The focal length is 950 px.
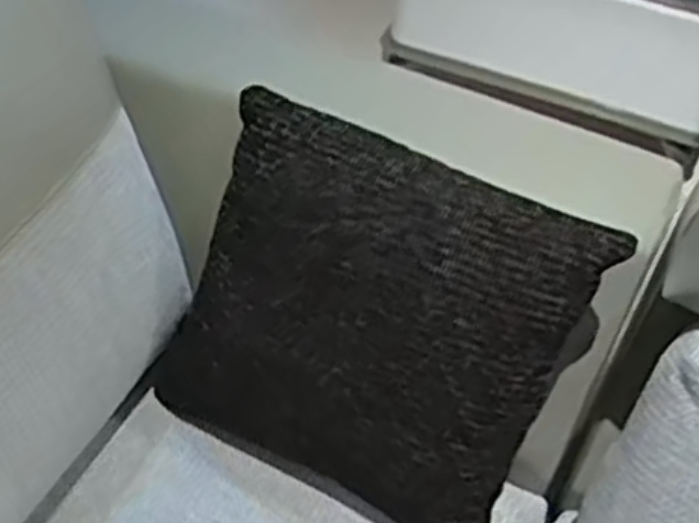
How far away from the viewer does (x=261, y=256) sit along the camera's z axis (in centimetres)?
101.0

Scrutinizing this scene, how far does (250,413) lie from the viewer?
1.058 meters

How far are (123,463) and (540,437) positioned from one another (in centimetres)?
50.4

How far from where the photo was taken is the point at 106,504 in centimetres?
104.3

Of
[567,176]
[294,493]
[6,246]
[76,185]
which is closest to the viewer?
[6,246]

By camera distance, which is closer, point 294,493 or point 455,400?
point 455,400

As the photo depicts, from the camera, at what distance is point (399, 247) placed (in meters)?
0.946

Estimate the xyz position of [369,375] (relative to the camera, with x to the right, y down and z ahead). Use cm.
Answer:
(2.0, 11.5, 96.2)

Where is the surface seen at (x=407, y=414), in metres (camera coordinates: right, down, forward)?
(0.058, 0.155, 0.971)

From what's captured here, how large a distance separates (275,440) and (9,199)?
0.402 metres

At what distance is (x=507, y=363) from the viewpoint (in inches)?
37.54

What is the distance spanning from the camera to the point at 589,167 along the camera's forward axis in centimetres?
133.9

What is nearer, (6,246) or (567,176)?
(6,246)

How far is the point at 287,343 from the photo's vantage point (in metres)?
0.965

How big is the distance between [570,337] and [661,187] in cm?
30.7

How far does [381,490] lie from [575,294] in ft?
1.012

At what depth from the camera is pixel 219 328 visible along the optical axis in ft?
3.341

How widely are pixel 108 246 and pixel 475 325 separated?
387 millimetres

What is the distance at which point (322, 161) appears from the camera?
0.974m

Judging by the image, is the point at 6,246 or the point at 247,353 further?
the point at 247,353

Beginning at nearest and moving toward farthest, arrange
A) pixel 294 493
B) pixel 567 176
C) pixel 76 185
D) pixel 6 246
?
1. pixel 6 246
2. pixel 76 185
3. pixel 294 493
4. pixel 567 176

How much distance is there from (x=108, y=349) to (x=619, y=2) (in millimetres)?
2120

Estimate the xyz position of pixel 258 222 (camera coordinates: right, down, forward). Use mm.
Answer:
(-97, -42, 1010)
